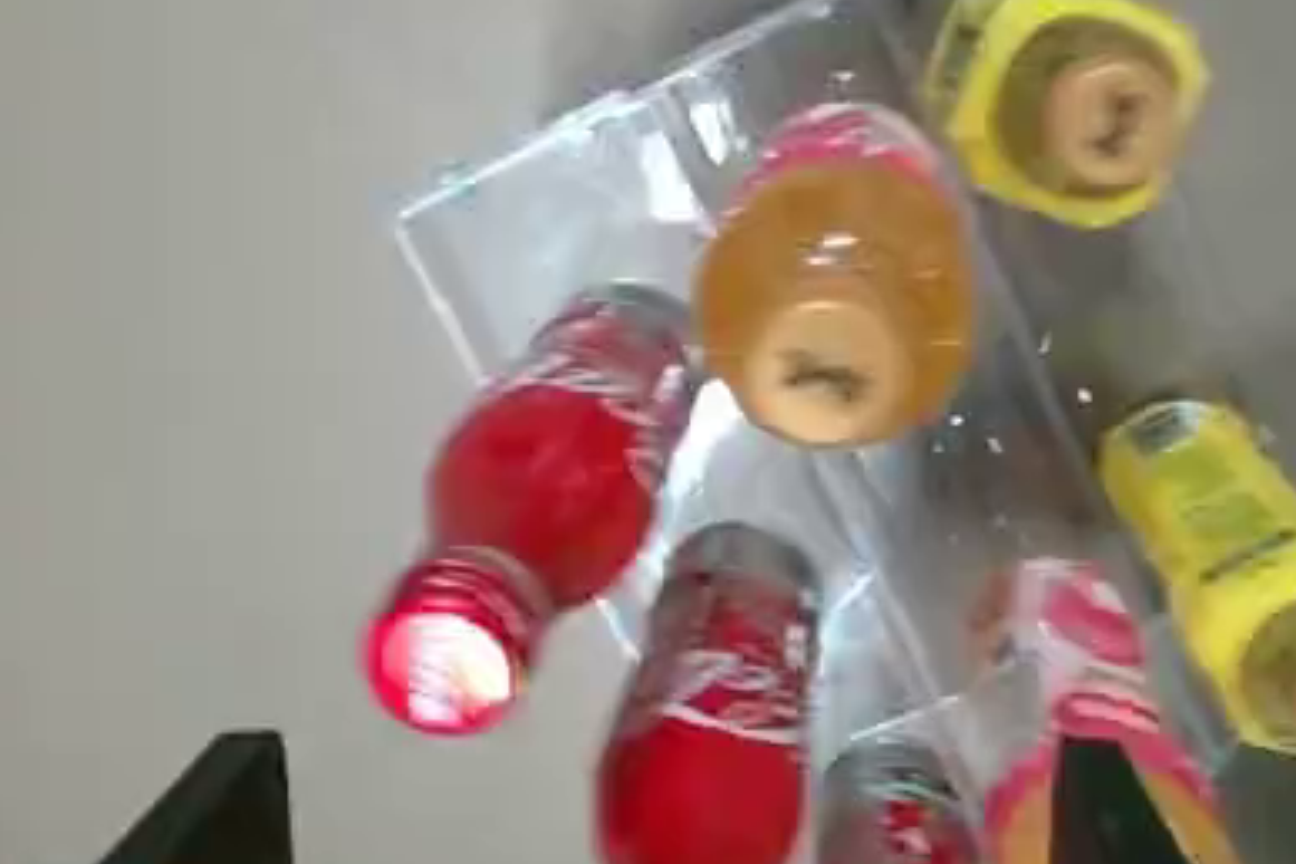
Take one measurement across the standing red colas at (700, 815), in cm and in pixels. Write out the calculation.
Physical size: about 4.6 cm
Edges: (598, 808), (798, 823)
Size in the image = sqrt((798 - 598)^2 + (823 - 808)^2) = 201 px
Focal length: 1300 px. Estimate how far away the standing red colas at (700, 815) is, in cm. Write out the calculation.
Distance from the camera = focal length * physical size / size in the image = 1300 * 4.6 / 201 = 29.8 cm
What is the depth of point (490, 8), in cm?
52.5
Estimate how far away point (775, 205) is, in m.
0.284
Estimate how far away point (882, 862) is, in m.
0.365
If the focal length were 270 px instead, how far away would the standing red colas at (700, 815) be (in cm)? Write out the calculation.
Distance from the camera = focal length * physical size / size in the image = 270 * 4.6 / 201 = 6.2 cm
